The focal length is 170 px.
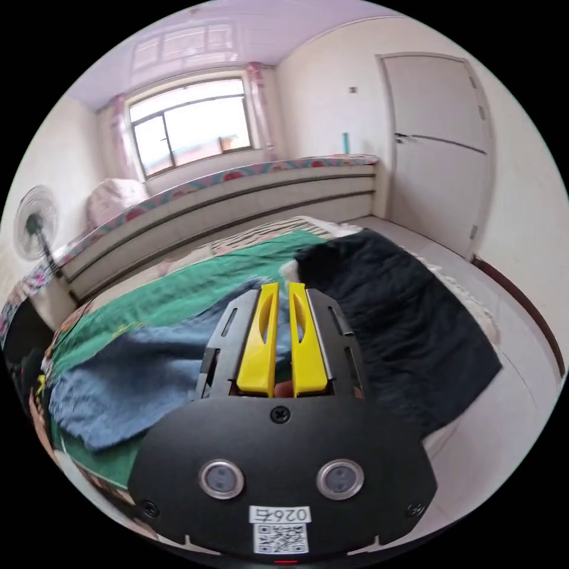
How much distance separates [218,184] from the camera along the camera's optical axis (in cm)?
151.7

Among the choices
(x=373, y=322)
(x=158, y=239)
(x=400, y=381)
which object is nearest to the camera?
(x=400, y=381)

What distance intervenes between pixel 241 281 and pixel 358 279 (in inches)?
19.98

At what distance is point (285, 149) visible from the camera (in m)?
3.735

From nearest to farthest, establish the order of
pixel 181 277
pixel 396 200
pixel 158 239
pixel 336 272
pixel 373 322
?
pixel 373 322 < pixel 336 272 < pixel 181 277 < pixel 158 239 < pixel 396 200

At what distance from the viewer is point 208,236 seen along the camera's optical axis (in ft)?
5.728

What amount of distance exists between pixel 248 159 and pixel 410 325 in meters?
4.888

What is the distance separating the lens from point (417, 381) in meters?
0.280

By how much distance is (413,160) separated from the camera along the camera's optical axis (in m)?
1.611

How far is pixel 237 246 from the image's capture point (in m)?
1.044

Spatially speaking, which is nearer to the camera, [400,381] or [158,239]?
[400,381]

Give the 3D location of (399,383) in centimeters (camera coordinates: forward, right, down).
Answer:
(29.5, 25.9, 21.9)

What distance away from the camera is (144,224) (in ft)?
4.387

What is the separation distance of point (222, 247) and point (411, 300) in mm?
1092

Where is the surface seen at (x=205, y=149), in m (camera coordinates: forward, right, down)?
(3.139, -2.111, -3.585)

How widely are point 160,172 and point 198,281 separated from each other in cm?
446.3

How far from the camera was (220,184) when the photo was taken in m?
1.523

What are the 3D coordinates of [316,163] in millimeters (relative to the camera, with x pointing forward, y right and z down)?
(1830, 396, -1637)

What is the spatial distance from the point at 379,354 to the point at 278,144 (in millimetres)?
5231

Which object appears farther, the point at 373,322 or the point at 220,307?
the point at 220,307

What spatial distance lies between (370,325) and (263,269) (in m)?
0.555

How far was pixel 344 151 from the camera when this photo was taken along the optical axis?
2.378 m
